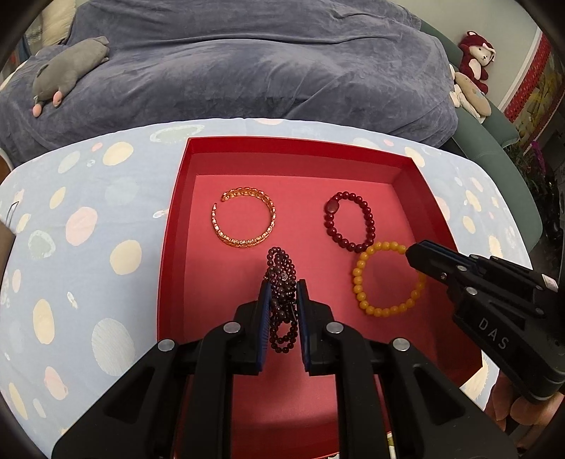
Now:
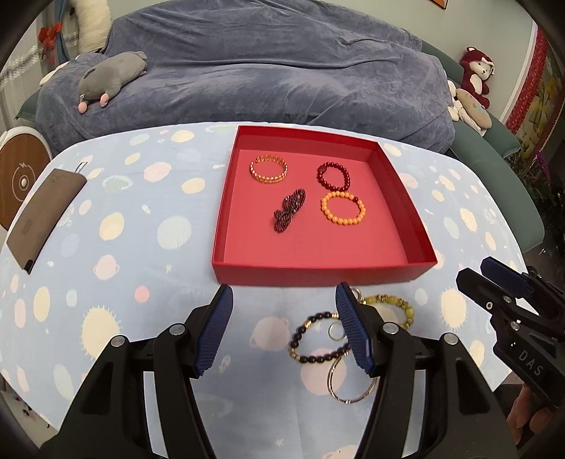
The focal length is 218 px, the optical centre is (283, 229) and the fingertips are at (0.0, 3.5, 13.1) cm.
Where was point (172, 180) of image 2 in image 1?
[98, 244]
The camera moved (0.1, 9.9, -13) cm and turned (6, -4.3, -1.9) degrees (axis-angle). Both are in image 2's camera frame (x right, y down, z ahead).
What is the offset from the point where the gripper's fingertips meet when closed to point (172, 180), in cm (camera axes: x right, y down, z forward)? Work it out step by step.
Same point in image 1: (98, 244)
Lens distortion: too large to triangulate
Estimated depth: about 29.3 cm
Right of the camera: about -16.7 cm
Down from the camera: about -7.4 cm
Offset = (right, down, depth) - fingertips = (-16.7, -7.4, 29.3) - (0.0, 3.5, 13.1) = (-16.7, -10.9, 16.2) cm
Between the fingers? no
